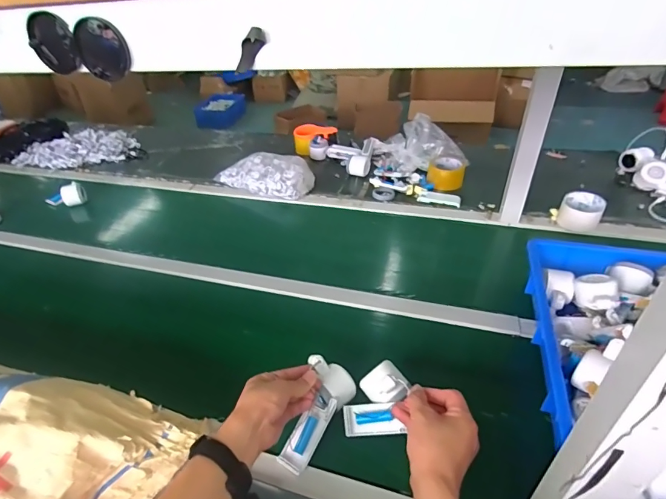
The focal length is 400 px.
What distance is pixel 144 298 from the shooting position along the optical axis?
1.20 metres

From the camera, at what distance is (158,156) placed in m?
1.50

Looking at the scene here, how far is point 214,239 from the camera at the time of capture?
53.66 inches

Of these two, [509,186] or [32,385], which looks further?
[509,186]

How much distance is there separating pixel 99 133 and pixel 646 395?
187.8cm

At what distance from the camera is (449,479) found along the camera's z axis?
0.42 m

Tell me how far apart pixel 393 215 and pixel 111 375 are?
37.58 inches

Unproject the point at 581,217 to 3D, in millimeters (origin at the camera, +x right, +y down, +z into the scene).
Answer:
(571, -74, 977)

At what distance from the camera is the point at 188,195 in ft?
4.20

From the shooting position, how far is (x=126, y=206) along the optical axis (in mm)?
1317

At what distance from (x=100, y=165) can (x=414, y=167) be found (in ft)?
3.71

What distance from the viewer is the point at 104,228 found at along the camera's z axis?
1.32 metres

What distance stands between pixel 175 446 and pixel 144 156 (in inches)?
51.84

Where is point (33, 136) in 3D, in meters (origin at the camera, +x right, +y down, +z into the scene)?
(-1.306, -0.496, 1.679)

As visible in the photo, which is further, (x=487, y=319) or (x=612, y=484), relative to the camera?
(x=487, y=319)

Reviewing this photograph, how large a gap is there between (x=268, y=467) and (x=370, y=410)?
15.6 centimetres

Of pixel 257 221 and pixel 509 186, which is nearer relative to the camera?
pixel 509 186

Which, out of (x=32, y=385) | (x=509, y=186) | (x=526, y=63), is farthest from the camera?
(x=509, y=186)

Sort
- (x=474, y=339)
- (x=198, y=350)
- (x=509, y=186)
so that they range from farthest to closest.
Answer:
(x=198, y=350), (x=509, y=186), (x=474, y=339)

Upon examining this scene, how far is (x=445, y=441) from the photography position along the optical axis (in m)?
0.44

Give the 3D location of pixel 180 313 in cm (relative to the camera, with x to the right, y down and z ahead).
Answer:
(-51.0, 21.3, 132.1)

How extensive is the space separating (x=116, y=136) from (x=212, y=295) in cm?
81.6

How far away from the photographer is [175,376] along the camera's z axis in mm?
1360
